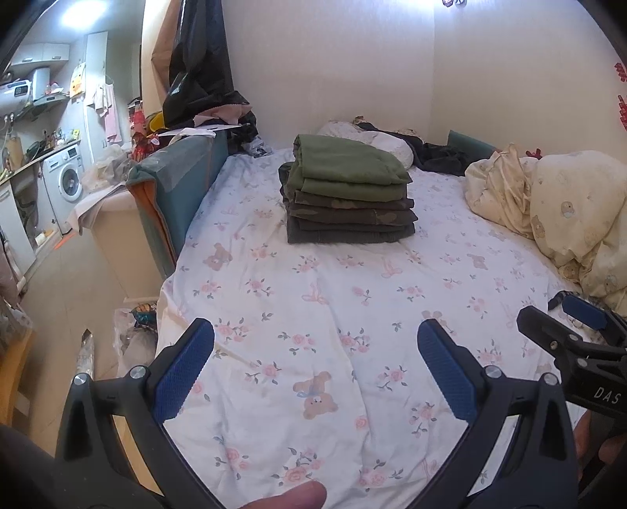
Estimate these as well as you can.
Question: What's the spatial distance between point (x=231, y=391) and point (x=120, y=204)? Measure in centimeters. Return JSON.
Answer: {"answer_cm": 60.4}

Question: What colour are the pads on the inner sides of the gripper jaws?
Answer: The pads are dark blue.

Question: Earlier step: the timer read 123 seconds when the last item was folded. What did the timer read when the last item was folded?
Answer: 123 seconds

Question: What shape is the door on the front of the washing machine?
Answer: Round

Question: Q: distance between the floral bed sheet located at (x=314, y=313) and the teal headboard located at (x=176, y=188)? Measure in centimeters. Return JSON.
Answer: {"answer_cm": 36.1}

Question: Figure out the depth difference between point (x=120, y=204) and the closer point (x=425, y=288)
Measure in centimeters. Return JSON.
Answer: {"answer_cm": 8.5}

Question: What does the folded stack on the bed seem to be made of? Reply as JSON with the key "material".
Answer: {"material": "fabric"}

